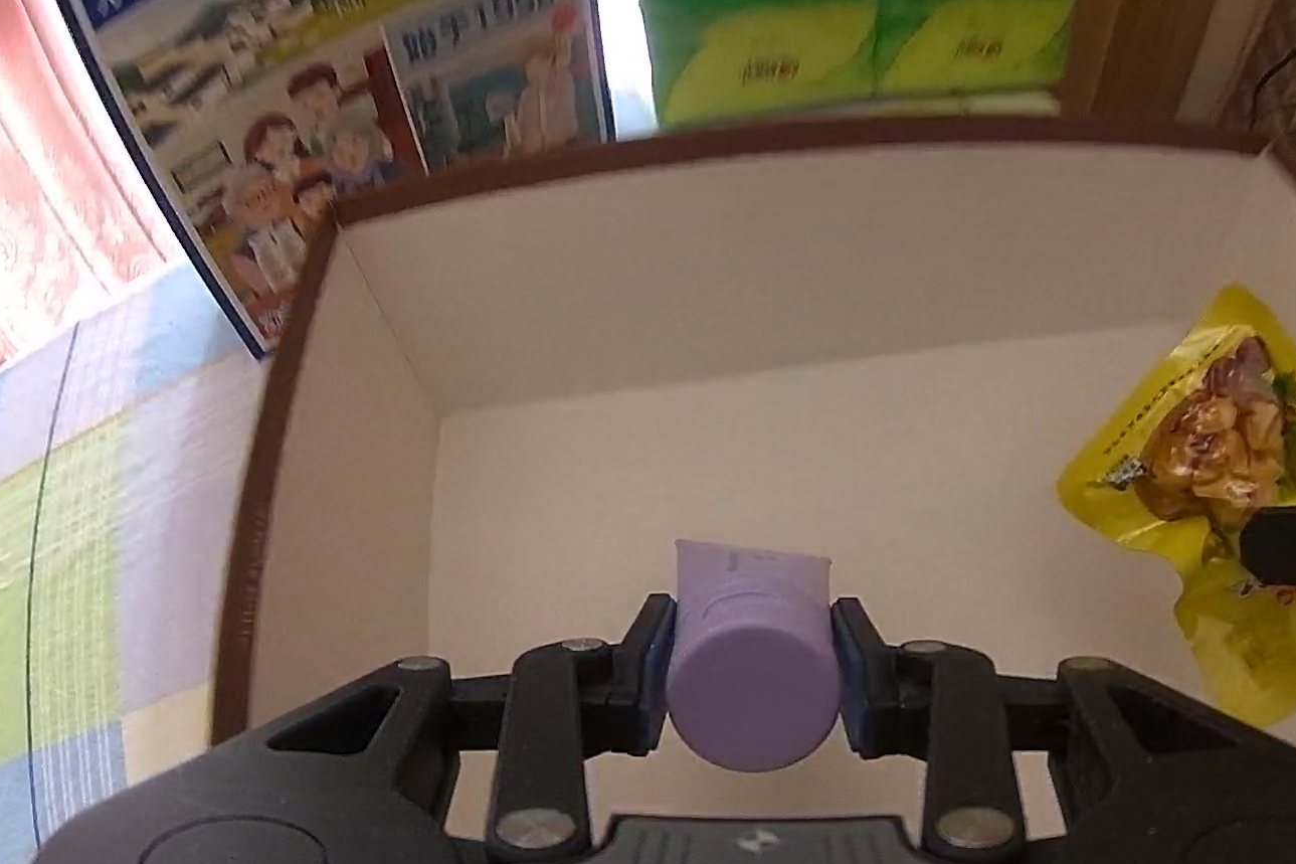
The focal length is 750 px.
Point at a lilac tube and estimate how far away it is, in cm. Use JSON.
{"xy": [752, 681], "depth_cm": 10.9}
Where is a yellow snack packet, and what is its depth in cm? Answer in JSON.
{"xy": [1233, 427], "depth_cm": 16.5}
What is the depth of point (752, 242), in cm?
24.4
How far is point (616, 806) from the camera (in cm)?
21.1
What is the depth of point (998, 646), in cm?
24.2
